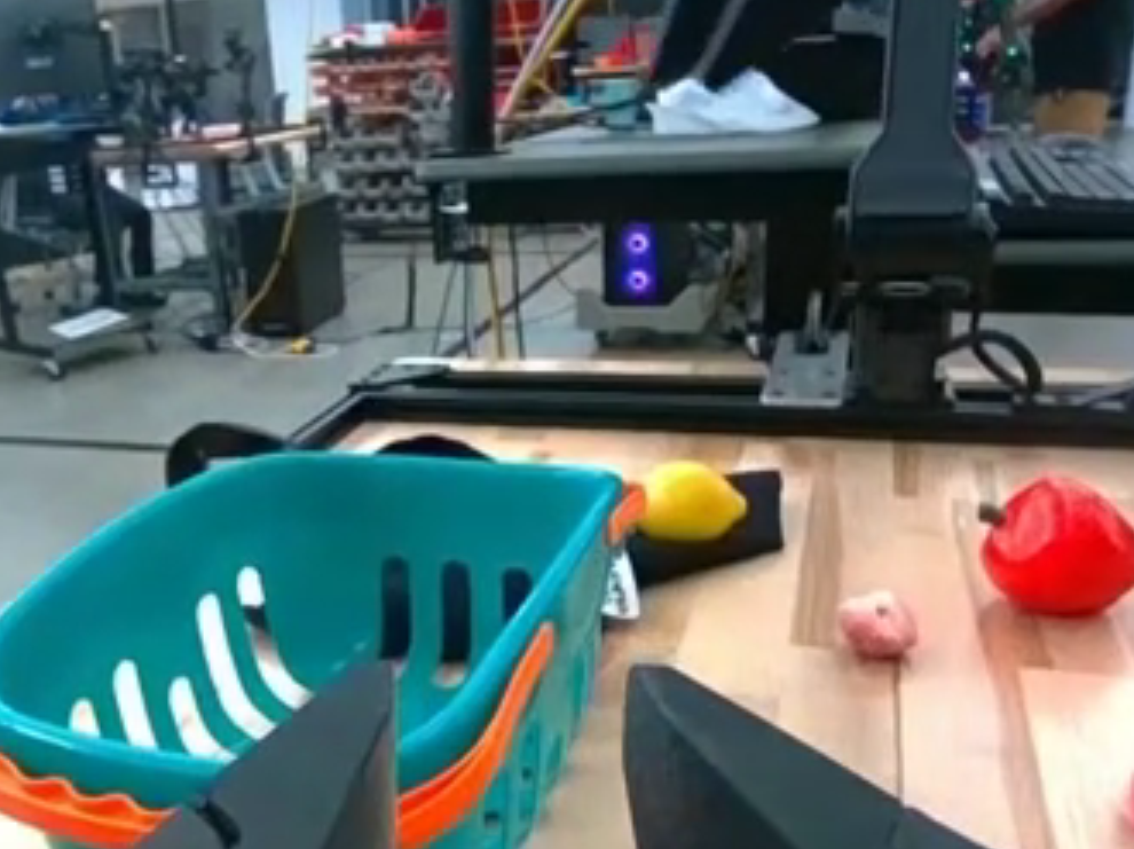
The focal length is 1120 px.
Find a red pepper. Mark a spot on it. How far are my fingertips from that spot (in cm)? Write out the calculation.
Where the fingertips would meet: pixel (515, 710), depth ≈ 11.0 cm
Red pepper: pixel (1063, 544), depth ≈ 46.9 cm
Ahead = object depth - fingertip depth = 46.9 - 11.0 = 35.9 cm
Right of the fingertips ≈ 26.6 cm
Down from the fingertips ≈ -0.7 cm
Straight-line distance = √(ahead² + right² + down²) = √(35.9² + 26.6² + (-0.7)²) = 44.7 cm
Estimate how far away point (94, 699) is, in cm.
36.4
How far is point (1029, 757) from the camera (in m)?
0.39
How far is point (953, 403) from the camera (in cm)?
71.1
